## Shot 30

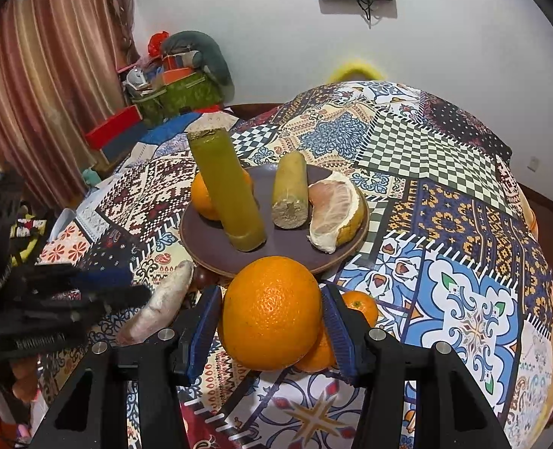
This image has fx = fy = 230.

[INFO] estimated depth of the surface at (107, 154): 829 mm
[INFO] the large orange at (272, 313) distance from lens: 97 mm
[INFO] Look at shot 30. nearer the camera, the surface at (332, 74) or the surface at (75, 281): The surface at (75, 281)
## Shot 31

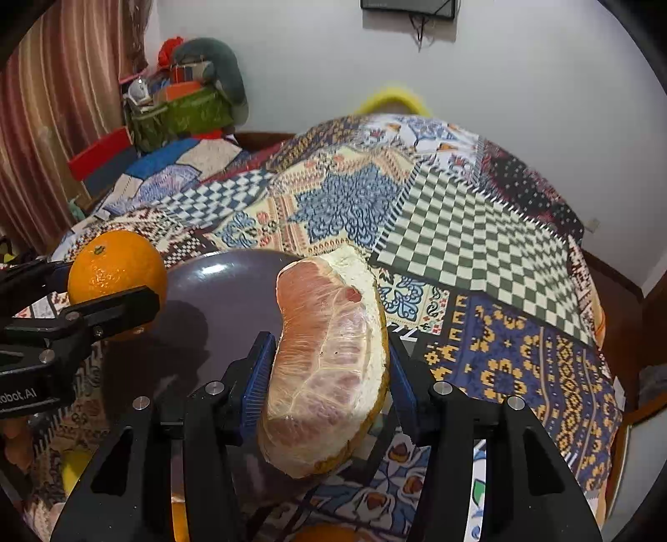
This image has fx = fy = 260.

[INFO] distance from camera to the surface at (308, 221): 257 mm
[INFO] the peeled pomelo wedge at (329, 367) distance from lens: 95 mm
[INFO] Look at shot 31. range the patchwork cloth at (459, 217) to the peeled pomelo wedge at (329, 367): 257 mm
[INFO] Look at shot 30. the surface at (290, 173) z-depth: 247 mm
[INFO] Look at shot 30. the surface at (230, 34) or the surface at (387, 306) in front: The surface at (387, 306)
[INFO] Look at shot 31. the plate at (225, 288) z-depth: 193 mm
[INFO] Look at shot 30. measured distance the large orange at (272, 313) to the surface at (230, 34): 1702 mm
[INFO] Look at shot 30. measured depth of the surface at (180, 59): 1220 mm
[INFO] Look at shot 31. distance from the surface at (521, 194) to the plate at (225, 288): 419 mm
